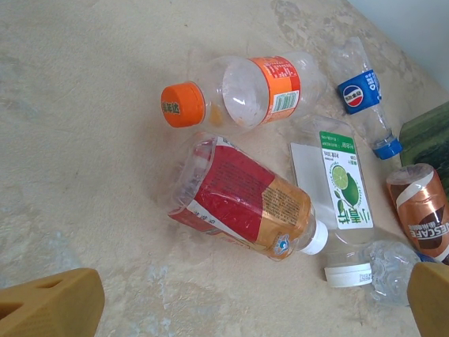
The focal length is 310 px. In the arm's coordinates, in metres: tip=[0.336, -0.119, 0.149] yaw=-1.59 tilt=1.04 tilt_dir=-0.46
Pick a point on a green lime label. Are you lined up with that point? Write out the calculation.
Green lime label: at (337, 142)
Going straight down, the gripper lands at: (125, 293)
Gap right in the image ≈ 0.163 m
Gap up in the image ≈ 0.140 m
Image right, in the arm's axes = (cos(yaw), sin(yaw)) = (cos(-1.59), sin(-1.59)) = (-0.019, -1.000)
Image up, in the arm's axes = (-sin(yaw), cos(yaw)) = (1.000, -0.019)
Move = gap right × image right + gap up × image up = 0.163 × (-0.019, -1.000) + 0.140 × (1.000, -0.019) = (0.137, -0.166) m
Goal = tip + move = (0.336, -0.119) + (0.137, -0.166) = (0.473, -0.285) m
Distance to move = √(0.137² + (-0.166)²) = 0.215 m
Lined up (within 0.02 m)? 0.215 ≥ 0.02, so no
